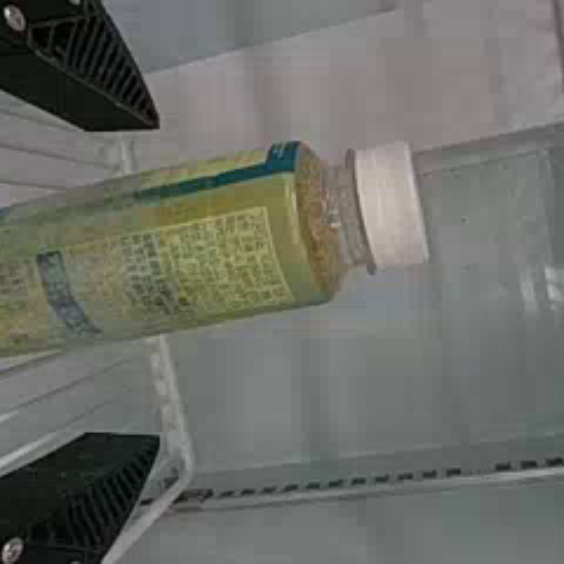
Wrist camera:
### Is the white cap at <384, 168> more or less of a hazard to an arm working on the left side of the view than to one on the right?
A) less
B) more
A) less

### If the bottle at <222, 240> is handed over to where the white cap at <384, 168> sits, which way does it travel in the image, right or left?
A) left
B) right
B) right

